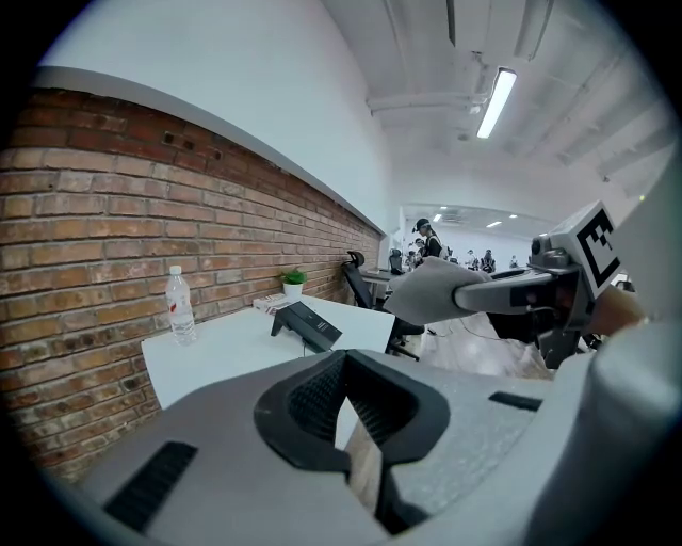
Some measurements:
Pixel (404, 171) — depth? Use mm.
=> 2782 mm.
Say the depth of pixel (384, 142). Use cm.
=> 211.0 cm.
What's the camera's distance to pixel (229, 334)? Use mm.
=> 453 mm.
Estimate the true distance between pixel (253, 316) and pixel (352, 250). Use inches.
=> 53.2 in.
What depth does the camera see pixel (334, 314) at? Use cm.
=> 72.3 cm.
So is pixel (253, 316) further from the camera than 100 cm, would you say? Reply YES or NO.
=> NO.
